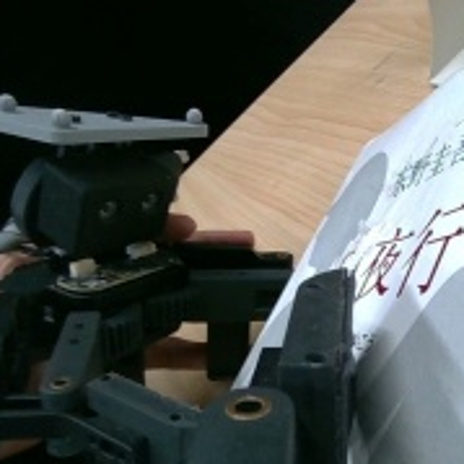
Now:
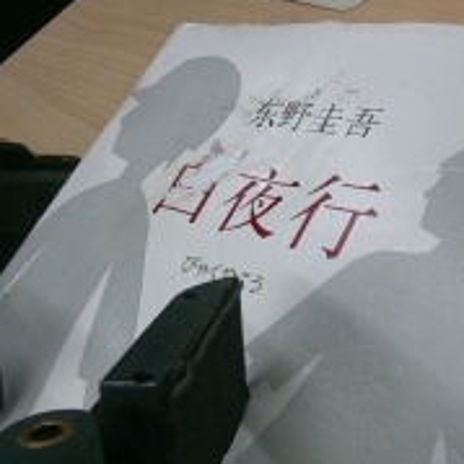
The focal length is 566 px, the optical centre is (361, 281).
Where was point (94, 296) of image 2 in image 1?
hidden
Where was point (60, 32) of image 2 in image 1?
[250, 127]
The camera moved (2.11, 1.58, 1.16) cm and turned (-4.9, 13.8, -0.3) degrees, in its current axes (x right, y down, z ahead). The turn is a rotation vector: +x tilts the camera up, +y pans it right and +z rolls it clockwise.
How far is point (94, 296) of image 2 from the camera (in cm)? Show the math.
In image 1: hidden, so can't triangulate
Estimated depth ≈ 13.3 cm
